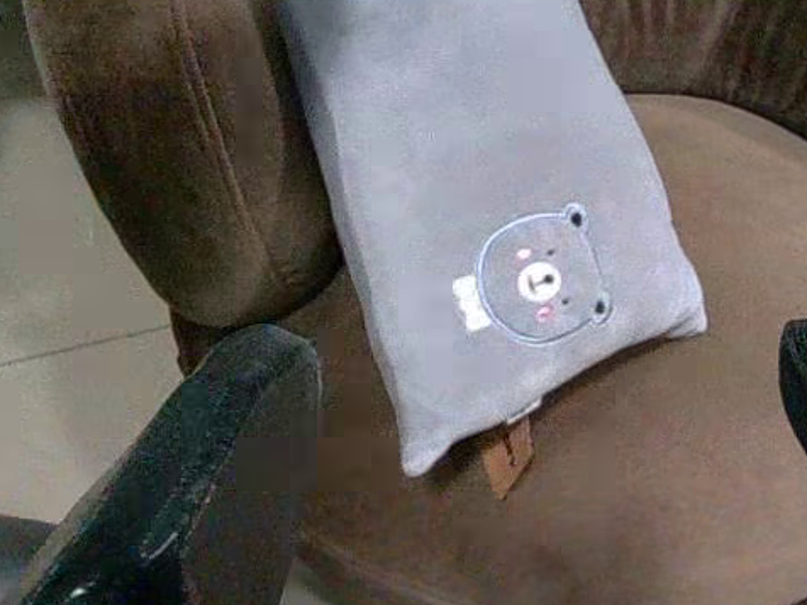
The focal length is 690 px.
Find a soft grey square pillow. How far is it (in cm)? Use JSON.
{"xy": [497, 192], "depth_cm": 41.3}
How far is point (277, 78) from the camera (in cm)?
43.0
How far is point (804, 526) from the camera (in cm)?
45.6
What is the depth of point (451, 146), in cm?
41.1
